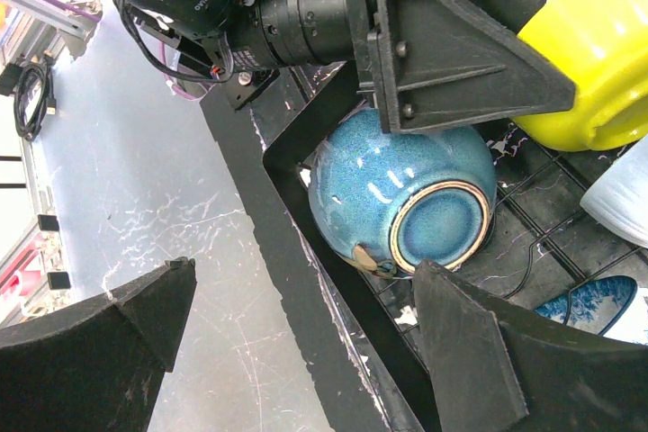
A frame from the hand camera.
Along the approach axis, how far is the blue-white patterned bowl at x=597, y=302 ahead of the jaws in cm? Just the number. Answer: 2.4
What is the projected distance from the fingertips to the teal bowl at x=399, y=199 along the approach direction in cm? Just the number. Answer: 5.6
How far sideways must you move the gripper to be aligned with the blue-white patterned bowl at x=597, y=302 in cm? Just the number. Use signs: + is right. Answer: 17.1
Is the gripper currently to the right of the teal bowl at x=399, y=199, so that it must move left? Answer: No
